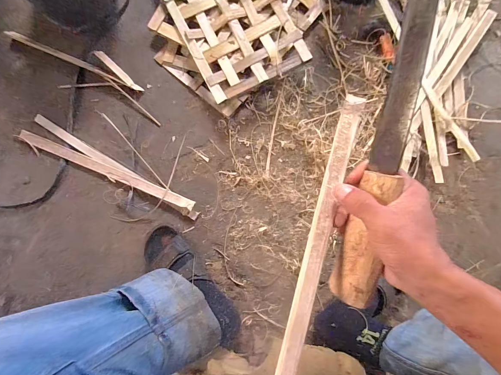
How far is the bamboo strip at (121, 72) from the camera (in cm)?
60.1
